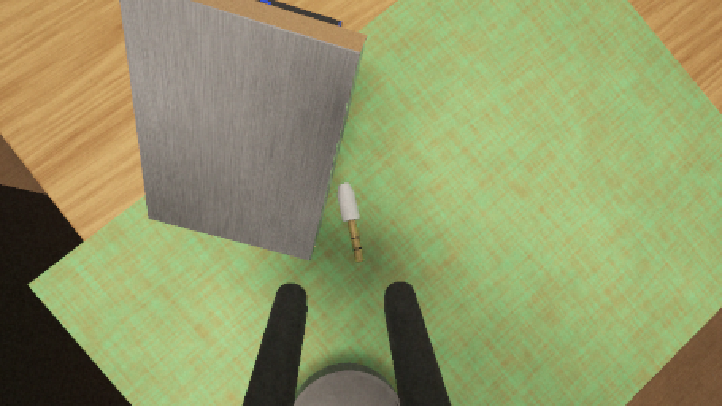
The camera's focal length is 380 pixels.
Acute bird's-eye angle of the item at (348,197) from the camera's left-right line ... 78°
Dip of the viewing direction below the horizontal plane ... 80°
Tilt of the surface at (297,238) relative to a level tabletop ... 44°
